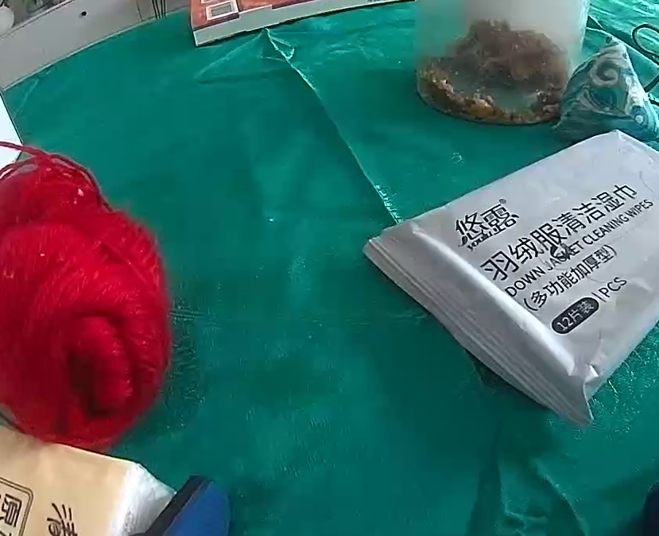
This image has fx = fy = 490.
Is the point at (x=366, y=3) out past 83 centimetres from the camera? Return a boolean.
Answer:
False
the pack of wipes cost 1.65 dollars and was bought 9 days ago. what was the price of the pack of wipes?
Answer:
the pack of wipes cost 1.65 dollars.
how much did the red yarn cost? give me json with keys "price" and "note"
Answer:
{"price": null, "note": "can't tell the price from the photo"}
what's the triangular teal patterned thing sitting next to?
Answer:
it's next to the see-through container with brown stuff in it.
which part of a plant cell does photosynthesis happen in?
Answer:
the chloroplasts
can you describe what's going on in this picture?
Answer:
a table covered with a shiny green cloth has a few everyday items spread around on it. there's a ball of red yarn on the left, a white pack of down jacket cleaning wipes on the right, and a see-through container with something brown in it near the back. a teal patterned item and part of a reddish book-like object are also in view.
